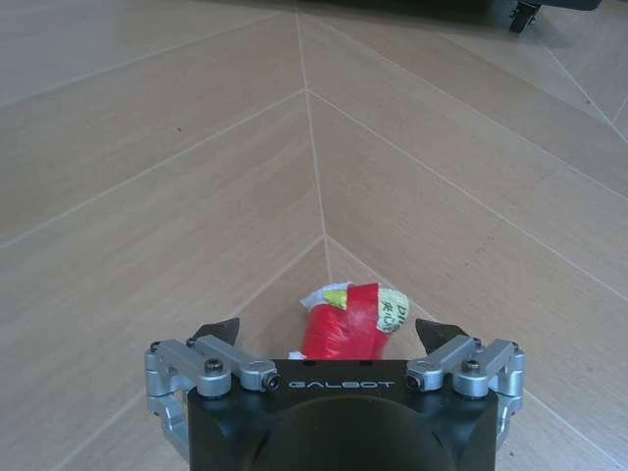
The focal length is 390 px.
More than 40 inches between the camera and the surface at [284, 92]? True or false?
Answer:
false
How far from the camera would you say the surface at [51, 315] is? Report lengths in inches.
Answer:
8.8 inches
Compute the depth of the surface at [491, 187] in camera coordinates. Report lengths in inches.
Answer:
14.4 inches
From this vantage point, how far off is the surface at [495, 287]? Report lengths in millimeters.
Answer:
293 millimeters
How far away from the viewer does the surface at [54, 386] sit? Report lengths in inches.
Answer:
8.0 inches
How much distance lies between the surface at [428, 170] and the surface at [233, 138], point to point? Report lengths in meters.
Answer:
0.184 meters
